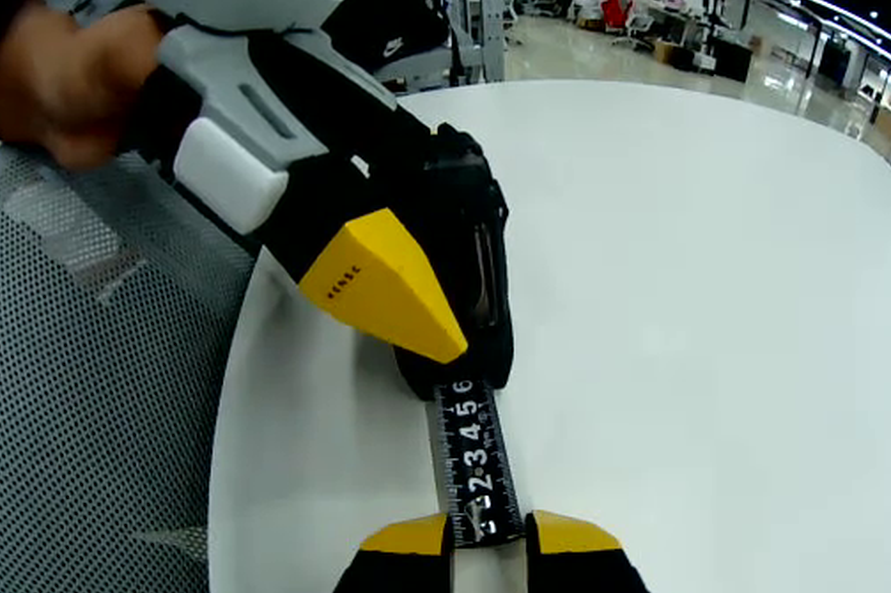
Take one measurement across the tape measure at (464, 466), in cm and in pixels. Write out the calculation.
Physical span ≈ 2.3 cm
Edge pixels: (438, 472), (505, 457)
Apparent span = sqrt((505 - 438)^2 + (472 - 457)^2) = 69 px
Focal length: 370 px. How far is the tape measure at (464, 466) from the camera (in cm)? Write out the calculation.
Depth = focal length * physical span / apparent span = 370 * 2.3 / 69 = 12.3 cm
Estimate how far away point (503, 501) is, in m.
0.11
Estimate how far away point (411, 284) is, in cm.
9.4
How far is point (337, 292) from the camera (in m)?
0.09
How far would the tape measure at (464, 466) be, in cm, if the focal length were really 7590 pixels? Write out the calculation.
Depth = focal length * physical span / apparent span = 7590 * 2.3 / 69 = 253.0 cm
